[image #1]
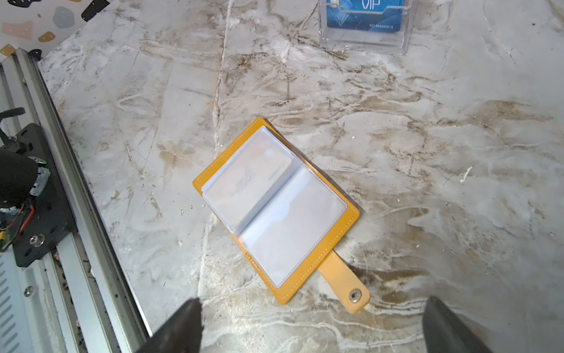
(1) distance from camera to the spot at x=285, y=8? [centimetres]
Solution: Depth: 37.6 centimetres.
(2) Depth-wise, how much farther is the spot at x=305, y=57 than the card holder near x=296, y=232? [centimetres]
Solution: About 7.3 centimetres.
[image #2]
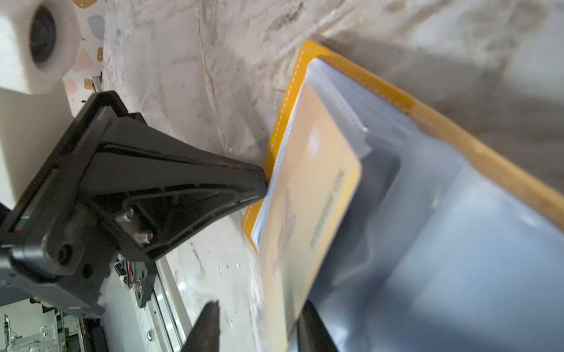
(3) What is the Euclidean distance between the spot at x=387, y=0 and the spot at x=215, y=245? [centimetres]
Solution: roughly 17.1 centimetres
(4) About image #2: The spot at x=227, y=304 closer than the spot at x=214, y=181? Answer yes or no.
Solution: no
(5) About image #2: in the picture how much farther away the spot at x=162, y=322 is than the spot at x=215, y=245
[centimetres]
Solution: Just about 10.5 centimetres.
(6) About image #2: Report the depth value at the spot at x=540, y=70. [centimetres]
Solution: Roughly 7.4 centimetres from the viewpoint.
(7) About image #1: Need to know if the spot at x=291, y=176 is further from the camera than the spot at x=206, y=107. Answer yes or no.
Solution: no
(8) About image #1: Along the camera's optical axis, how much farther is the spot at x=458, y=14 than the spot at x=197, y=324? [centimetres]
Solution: Just about 18.6 centimetres.
